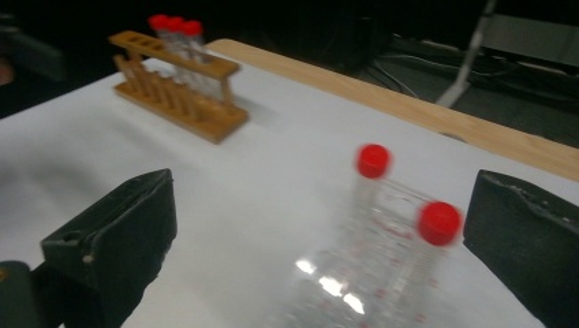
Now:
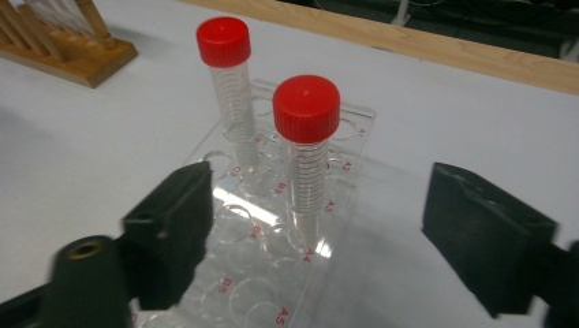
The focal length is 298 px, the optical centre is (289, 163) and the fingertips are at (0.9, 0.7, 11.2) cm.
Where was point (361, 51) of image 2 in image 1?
[434, 138]
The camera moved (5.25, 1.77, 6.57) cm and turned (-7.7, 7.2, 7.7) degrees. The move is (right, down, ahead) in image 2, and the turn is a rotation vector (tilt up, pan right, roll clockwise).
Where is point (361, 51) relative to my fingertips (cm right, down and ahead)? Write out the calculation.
Same point in image 1: (434, 138)
Lens distortion: small
With the camera's turn undone = (434, 138) rotated by (7.7, -7.2, -7.7) degrees = (386, 83)
Shift in y = 83 - 51 = 32 px
Pixels from centre = 83 - 163 = -80 px
Depth = (focal length * move down - pixels from centre * move ahead) / shift = (298 * 1.77 - (-80) * 6.57) / 32 = (527.46 - (-525.6)) / 32 = 1053.06 / 32 = 32.9 cm
Right of the camera = (x - centre x) * depth / focal length = (361 - 289) * 32.9 / 298 = 7.9 cm
Down from the camera = (y - centre y) * depth / focal length = (51 - 163) * 32.9 / 298 = -12.4 cm
From the fingertips = (right, down, depth) - fingertips = (7.9, -12.4, 32.9) - (0.9, 0.7, 11.2) = (7.0, -13.1, 21.7) cm
Between the fingers? no
